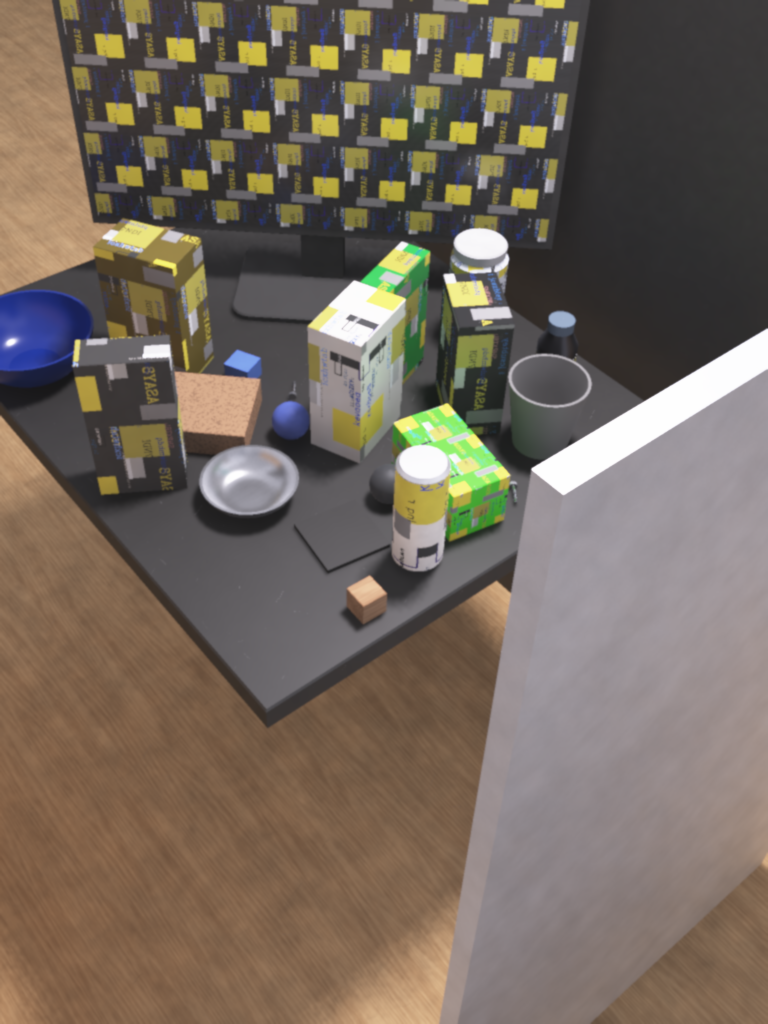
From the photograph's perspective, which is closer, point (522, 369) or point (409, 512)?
point (409, 512)

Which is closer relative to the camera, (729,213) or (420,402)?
(729,213)

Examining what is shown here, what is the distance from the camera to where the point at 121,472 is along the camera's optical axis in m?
1.195

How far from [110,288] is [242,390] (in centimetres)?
18.7

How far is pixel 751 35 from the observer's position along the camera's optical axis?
1.098 metres

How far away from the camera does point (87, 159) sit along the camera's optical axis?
137.3cm

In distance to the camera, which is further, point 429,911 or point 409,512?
point 429,911

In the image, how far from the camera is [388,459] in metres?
1.264

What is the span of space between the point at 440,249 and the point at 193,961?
105.0 cm

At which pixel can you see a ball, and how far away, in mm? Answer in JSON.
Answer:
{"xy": [383, 483], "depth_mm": 1186}

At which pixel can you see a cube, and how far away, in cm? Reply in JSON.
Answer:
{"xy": [366, 599], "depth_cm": 108.8}

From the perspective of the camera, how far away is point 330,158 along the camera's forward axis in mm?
1350

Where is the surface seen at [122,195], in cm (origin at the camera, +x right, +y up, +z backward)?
(-32.7, 39.6, -140.5)

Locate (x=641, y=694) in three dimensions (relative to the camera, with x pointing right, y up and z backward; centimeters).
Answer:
(17.1, -12.1, -74.7)

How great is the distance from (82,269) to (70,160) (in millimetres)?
1569

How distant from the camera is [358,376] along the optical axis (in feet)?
3.835

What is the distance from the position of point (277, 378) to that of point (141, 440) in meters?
0.243

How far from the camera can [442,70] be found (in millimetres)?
1263

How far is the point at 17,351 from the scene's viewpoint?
1372mm
